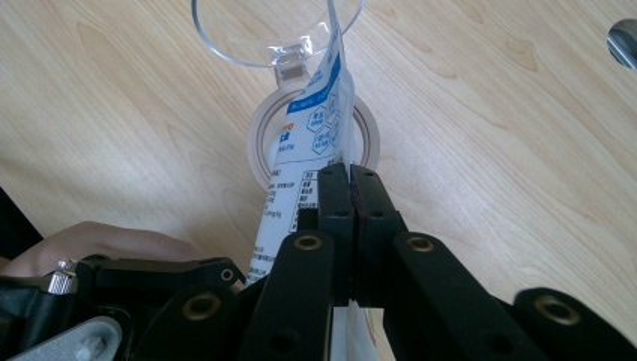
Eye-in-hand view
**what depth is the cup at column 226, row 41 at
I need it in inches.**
approx. 11.6 in

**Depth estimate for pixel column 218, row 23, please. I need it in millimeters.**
approx. 297 mm

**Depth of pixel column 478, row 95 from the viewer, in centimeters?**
approx. 29.7 cm

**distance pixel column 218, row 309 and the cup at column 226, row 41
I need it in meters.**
approx. 0.289 m

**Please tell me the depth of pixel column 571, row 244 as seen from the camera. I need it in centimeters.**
approx. 28.6 cm

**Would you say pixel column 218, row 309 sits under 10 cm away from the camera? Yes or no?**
yes

